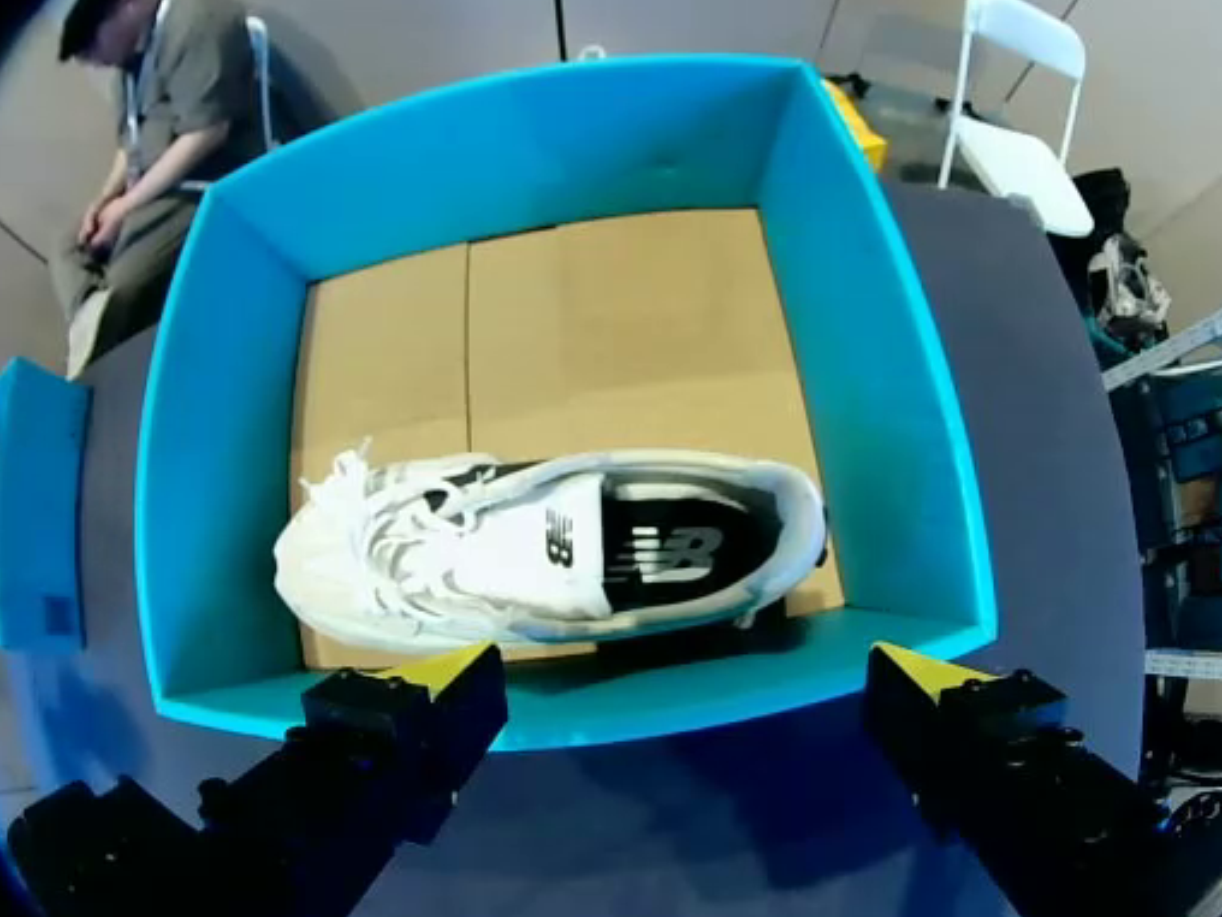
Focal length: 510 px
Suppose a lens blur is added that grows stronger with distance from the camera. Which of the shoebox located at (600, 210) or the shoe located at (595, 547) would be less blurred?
The shoe.

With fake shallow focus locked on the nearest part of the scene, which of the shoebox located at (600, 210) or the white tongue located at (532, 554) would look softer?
The shoebox.

